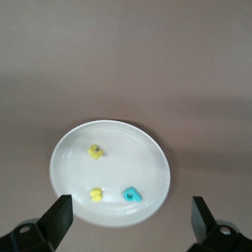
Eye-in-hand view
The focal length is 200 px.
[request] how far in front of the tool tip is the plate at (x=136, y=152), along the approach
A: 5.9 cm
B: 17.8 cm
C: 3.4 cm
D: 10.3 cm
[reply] B: 17.8 cm
